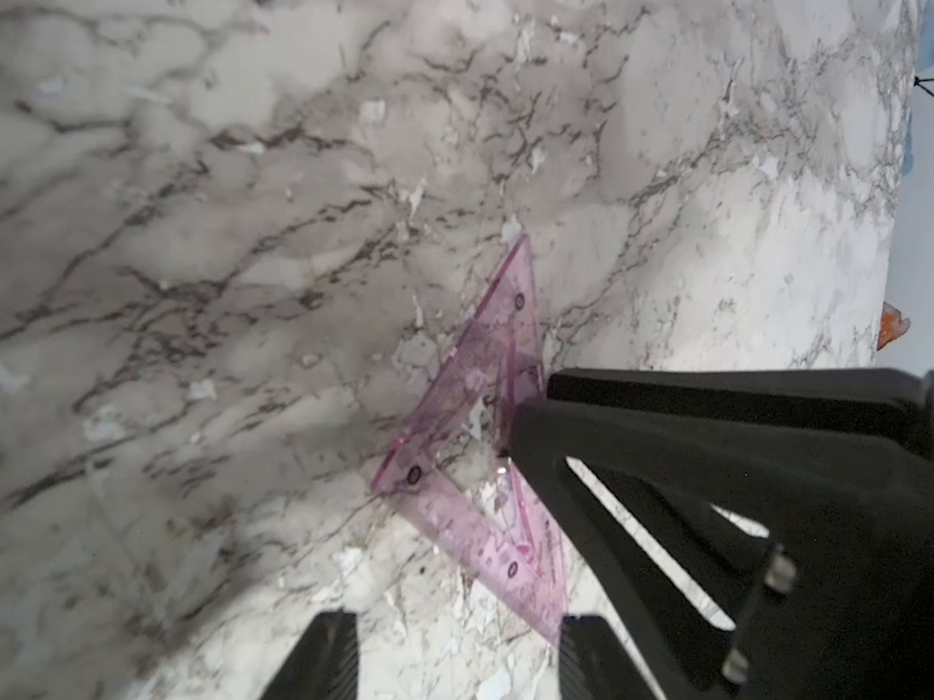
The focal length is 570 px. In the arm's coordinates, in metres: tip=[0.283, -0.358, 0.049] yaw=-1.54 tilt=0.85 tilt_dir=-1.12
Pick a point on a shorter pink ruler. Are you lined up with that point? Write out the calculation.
Shorter pink ruler: at (509, 545)
Where the gripper would land, going straight down: (337, 557)
Error right in the image ≈ 0.055 m
Error up in the image ≈ -0.020 m, after correcting for the viewing angle (in raw pixels, the point is above the landing spot)
Image right, in the arm's axes = (cos(yaw), sin(yaw)) = (cos(-1.54), sin(-1.54)) = (0.031, -1.000)
Image up, in the arm's axes = (-sin(yaw), cos(yaw)) = (1.000, 0.031)
Move = error right × image right + error up × image up = 0.055 × (0.031, -1.000) + (-0.020) × (1.000, 0.031) = (-0.018, -0.056) m
Target = tip + move = (0.283, -0.358) + (-0.018, -0.056) = (0.265, -0.414) m
Distance to move = √((-0.018)² + (-0.056)²) = 0.059 m
Lined up (within 0.02 m)? 0.059 ≥ 0.02, so no
